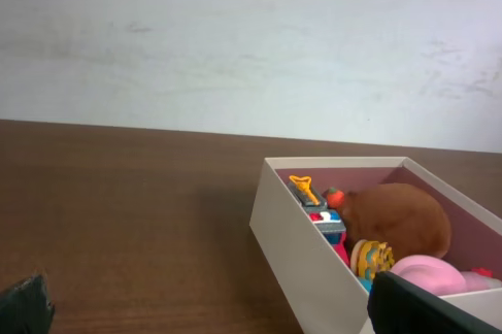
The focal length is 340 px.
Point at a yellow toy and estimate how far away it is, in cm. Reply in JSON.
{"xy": [371, 260], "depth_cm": 30.9}
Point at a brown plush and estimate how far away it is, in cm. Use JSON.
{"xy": [392, 213], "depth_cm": 33.5}
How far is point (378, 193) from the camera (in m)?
0.353
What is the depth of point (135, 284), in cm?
30.6
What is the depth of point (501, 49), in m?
0.616
